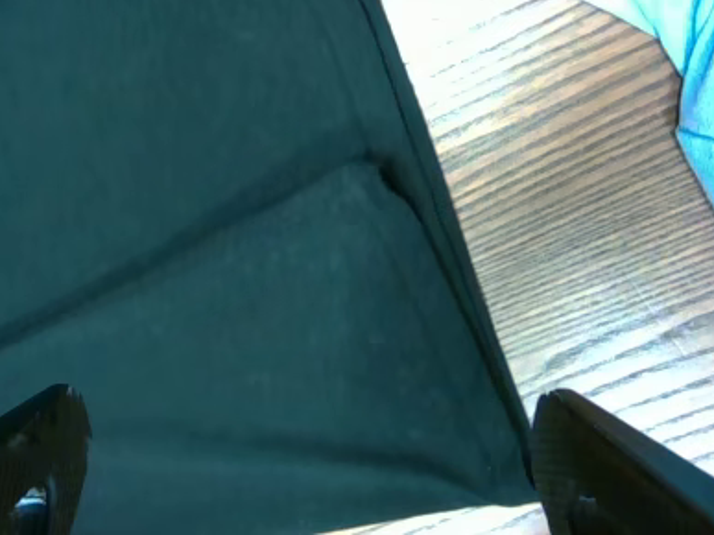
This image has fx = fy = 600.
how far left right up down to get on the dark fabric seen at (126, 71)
Left 8.3 cm / up 1.3 cm.
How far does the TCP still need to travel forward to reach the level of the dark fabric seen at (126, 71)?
19.5 cm.
